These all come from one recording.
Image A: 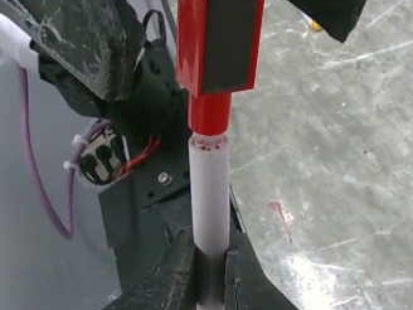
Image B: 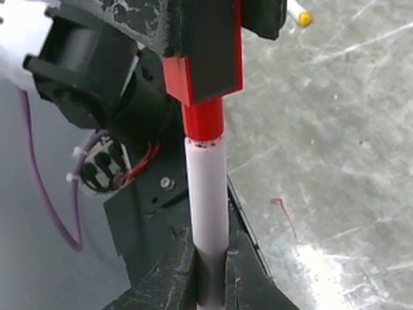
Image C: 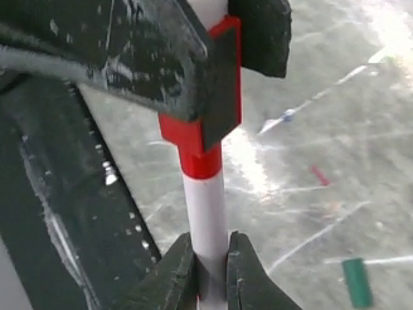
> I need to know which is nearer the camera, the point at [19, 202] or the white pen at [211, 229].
the white pen at [211, 229]
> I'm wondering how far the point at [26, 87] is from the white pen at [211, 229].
34.2 cm
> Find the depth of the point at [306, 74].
33.2 cm
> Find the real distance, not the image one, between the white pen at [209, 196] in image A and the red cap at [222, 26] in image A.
4.2 cm
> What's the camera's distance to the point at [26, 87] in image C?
41.9 cm
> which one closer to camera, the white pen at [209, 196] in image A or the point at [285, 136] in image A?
the white pen at [209, 196] in image A
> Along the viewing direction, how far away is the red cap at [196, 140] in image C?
9.0 cm
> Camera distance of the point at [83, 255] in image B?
49.9 cm
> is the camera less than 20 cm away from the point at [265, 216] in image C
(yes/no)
no
